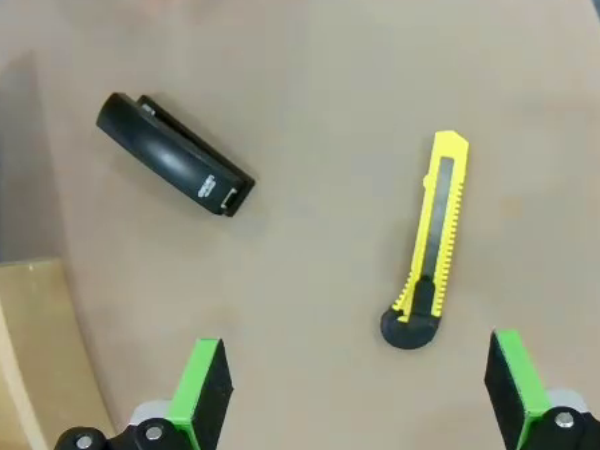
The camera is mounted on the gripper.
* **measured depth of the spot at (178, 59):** 38.4 centimetres
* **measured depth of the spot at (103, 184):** 41.6 centimetres
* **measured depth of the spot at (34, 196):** 45.2 centimetres
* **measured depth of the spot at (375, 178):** 33.2 centimetres
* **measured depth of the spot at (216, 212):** 34.3 centimetres
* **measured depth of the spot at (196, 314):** 38.7 centimetres
